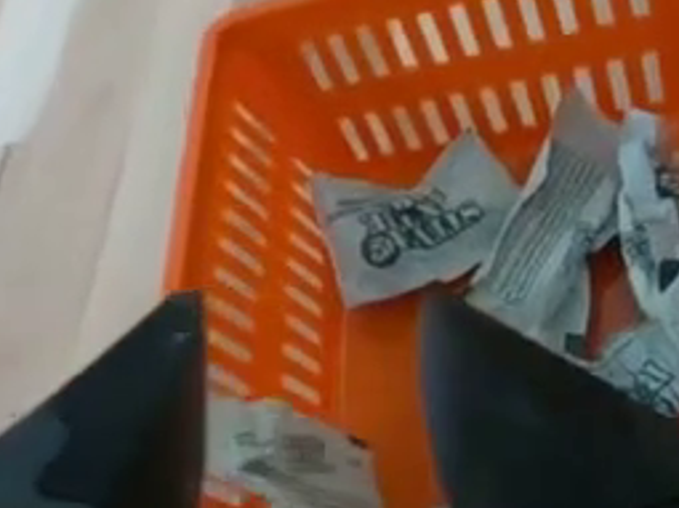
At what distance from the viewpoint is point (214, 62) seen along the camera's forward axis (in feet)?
0.621

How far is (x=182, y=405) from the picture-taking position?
0.271ft

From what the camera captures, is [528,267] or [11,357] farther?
[11,357]

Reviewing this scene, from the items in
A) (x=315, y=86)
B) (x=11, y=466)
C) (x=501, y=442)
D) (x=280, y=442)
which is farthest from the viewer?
(x=315, y=86)

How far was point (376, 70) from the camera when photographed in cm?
20.0

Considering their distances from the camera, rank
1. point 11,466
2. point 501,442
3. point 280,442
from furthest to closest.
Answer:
point 280,442, point 501,442, point 11,466

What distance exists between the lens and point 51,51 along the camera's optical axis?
31.1 cm

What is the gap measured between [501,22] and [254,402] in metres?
0.096

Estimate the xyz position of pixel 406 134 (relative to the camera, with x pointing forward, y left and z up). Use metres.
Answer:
(0.213, -0.016, 0.030)

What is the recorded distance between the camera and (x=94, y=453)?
0.215 feet

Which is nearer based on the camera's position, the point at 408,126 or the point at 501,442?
the point at 501,442

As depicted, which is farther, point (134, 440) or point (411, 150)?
point (411, 150)

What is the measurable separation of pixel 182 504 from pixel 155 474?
0.015m

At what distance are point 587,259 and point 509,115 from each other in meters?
0.040

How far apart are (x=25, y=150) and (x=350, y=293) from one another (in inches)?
5.92

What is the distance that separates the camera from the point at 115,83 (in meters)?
0.288

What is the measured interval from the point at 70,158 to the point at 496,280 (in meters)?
0.157

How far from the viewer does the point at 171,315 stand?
0.098m

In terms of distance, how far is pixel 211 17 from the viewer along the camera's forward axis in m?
0.285

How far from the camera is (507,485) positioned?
0.276ft

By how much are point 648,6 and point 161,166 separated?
5.72 inches

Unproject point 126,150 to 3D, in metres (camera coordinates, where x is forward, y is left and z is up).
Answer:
(0.271, 0.069, 0.033)

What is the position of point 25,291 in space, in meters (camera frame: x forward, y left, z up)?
(0.259, 0.097, -0.012)
